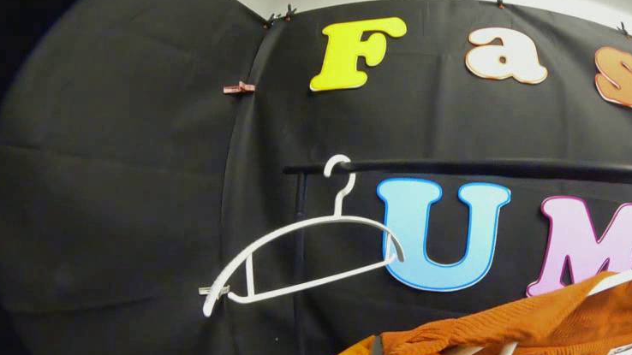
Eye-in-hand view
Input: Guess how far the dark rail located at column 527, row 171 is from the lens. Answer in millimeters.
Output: 167
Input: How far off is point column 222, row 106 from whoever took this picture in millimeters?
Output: 858
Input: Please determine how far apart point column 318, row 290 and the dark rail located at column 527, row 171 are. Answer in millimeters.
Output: 683
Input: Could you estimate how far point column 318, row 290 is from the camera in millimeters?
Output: 716
